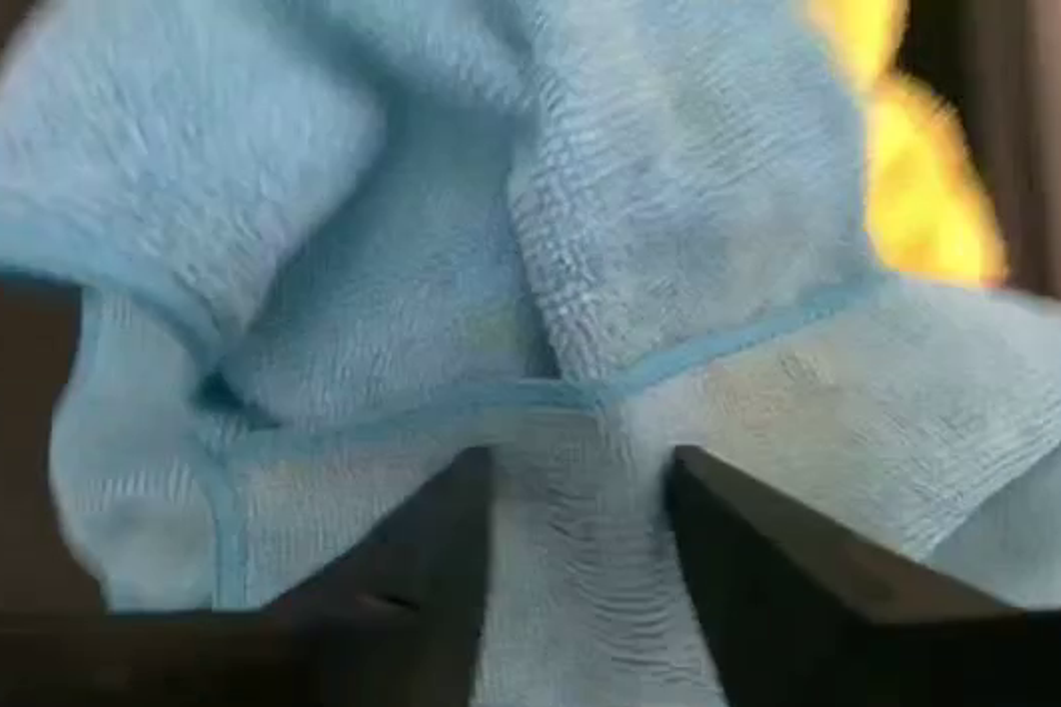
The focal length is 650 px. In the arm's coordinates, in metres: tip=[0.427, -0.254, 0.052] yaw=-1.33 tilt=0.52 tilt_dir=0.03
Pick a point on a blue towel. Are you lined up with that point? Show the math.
Blue towel: at (574, 470)
Where the gripper would land: (582, 475)
Error right in the picture ≈ -0.003 m
Error up in the picture ≈ 0.002 m
Picture right, in the arm's axes = (cos(yaw), sin(yaw)) = (cos(-1.33), sin(-1.33)) = (0.238, -0.971)
Picture up, in the arm's axes = (-sin(yaw), cos(yaw)) = (0.971, 0.238)
Move = error right · picture right + error up · picture up = -0.003 · (0.238, -0.971) + 0.002 · (0.971, 0.238) = (0.001, 0.003) m
New position = tip + move = (0.427, -0.254) + (0.001, 0.003) = (0.428, -0.251) m
Distance to move = √(0.001² + 0.003²) = 0.003 m
Lined up (within 0.02 m)? 0.003 < 0.02, so yes
